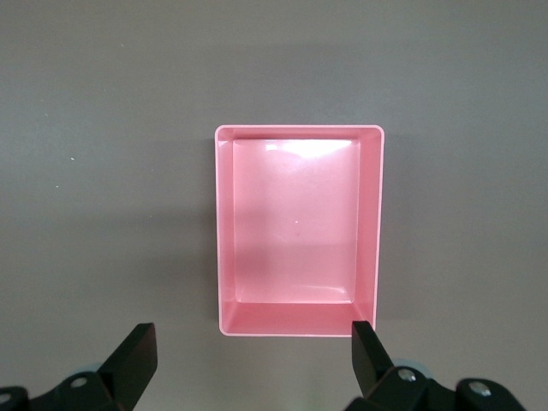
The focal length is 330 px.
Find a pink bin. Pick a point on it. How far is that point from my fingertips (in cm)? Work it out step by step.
Where the fingertips would meet: at (254, 327), depth ≈ 16.4 cm
Pink bin: at (300, 186), depth ≈ 57.8 cm
Ahead = object depth - fingertip depth = 57.8 - 16.4 = 41.4 cm
Right of the fingertips ≈ 5.3 cm
Down from the fingertips ≈ -9.6 cm
Distance = sqrt(ahead^2 + right^2 + down^2) = sqrt(41.4^2 + 5.3^2 + (-9.6)^2) = 42.8 cm
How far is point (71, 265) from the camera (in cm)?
61.0
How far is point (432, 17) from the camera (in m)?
0.53
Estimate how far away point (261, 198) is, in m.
0.58
